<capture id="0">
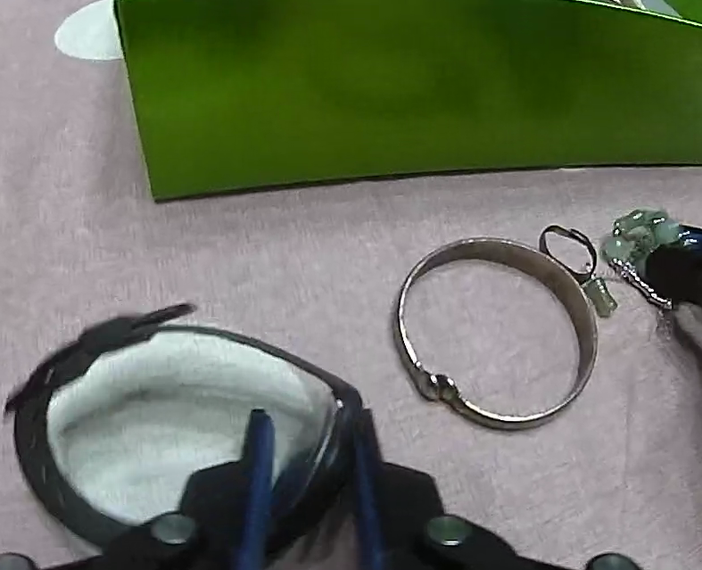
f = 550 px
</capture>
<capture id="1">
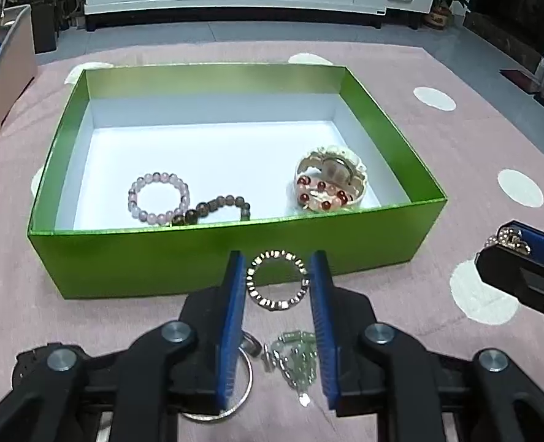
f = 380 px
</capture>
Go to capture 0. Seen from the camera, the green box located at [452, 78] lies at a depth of 15.1 cm.
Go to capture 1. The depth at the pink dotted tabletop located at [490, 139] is 45.6 cm.
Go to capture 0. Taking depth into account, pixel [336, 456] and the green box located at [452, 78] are 10.9 cm apart.
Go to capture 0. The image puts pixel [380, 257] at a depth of 16.5 cm.
